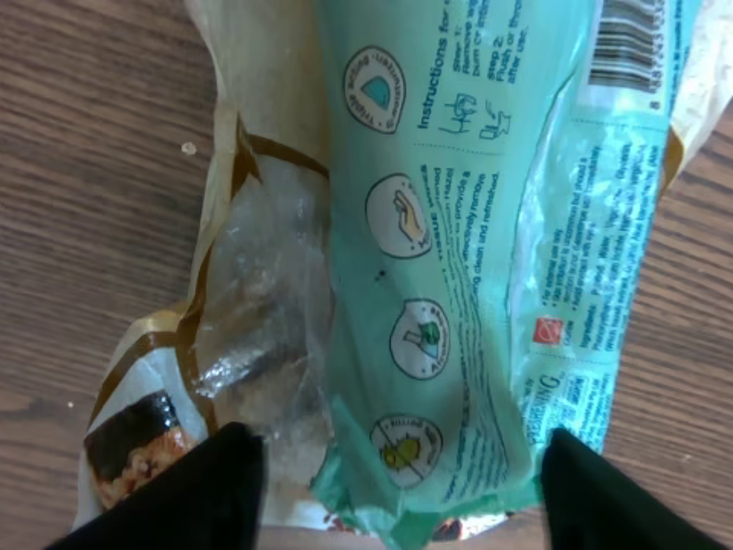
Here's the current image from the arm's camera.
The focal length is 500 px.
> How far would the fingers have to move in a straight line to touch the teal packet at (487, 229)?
4.6 cm in a straight line.
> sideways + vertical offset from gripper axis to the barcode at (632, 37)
The gripper should go 4.1 cm to the right and 7.2 cm up.
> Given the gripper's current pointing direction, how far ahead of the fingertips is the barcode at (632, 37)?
It's 2.4 cm.
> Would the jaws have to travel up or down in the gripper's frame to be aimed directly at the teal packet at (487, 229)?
You'd move up.
